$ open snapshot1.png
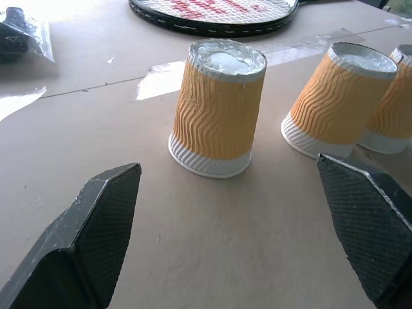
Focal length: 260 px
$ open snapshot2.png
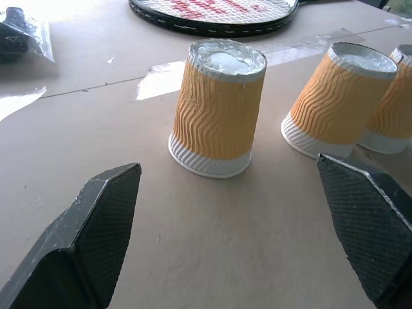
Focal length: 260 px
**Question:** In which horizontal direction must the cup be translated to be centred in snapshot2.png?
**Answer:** Left

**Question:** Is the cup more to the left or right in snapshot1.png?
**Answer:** Right

